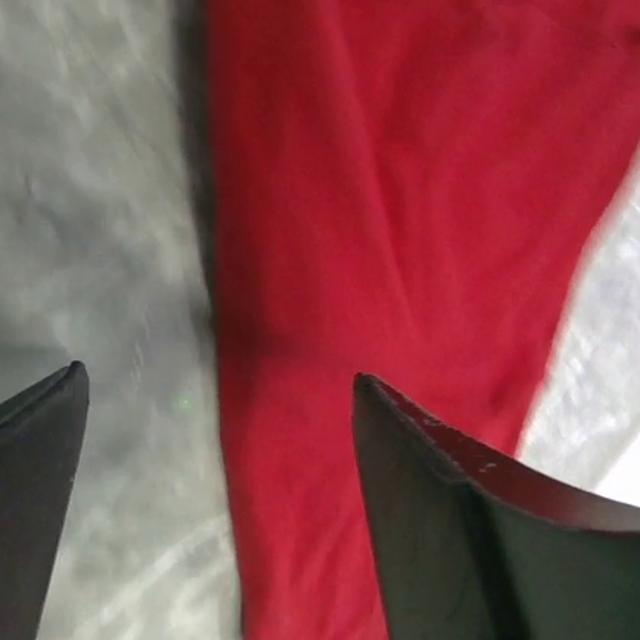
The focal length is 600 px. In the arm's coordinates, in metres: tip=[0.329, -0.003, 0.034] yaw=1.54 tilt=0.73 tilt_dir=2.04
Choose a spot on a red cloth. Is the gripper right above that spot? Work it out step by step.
Red cloth: pixel (433, 109)
Going straight down, the gripper lands at: (160, 333)
Error right in the image ≈ 0.097 m
Error up in the image ≈ 0.051 m
Image right, in the arm's axes = (cos(yaw), sin(yaw)) = (cos(1.54), sin(1.54)) = (0.031, 1.000)
Image up, in the arm's axes = (-sin(yaw), cos(yaw)) = (-1.000, 0.031)
Move = error right * image right + error up * image up = 0.097 * (0.031, 1.000) + 0.051 * (-1.000, 0.031) = (-0.048, 0.099) m
Target = tip + move = (0.329, -0.003) + (-0.048, 0.099) = (0.281, 0.096) m
Distance to move = sqrt((-0.048)^2 + 0.099^2) = 0.110 m
Lined up (within 0.02 m)? 0.110 >= 0.02, so no
